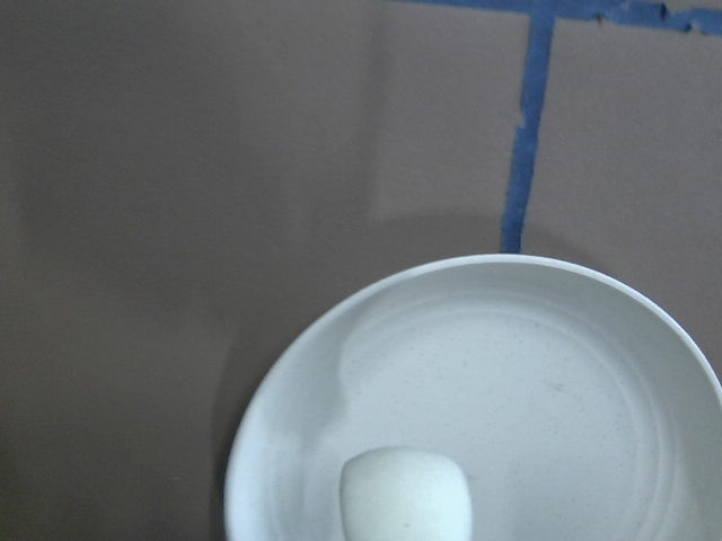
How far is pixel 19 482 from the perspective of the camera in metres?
0.222

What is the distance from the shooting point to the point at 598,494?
22.7 centimetres

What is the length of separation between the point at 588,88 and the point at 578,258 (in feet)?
0.223

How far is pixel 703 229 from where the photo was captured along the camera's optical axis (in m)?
0.218

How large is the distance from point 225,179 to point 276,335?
6.6 cm

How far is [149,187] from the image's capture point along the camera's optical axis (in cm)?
20.5

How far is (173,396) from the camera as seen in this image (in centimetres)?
21.9

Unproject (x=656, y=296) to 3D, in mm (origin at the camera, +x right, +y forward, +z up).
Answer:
(125, 222, -10)

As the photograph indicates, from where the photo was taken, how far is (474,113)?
0.677ft

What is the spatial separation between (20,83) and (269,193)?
101mm

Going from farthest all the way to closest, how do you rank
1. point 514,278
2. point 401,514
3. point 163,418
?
point 163,418 → point 514,278 → point 401,514

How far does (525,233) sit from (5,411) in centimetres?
22.7

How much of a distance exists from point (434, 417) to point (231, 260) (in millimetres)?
106

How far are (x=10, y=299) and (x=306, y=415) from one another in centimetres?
12.7

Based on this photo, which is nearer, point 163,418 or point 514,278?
point 514,278

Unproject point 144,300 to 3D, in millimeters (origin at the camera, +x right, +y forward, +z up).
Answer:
(-87, 212, -11)

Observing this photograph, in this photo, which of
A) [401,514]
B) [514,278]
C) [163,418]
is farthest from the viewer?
[163,418]

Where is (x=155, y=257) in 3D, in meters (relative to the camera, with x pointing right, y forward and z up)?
(-0.082, 0.210, 0.006)

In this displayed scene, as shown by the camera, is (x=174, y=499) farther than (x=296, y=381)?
Yes

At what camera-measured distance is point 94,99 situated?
19.9 cm

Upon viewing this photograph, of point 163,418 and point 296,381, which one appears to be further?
point 163,418

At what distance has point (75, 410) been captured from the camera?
0.218 meters

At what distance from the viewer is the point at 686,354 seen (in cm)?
19.9
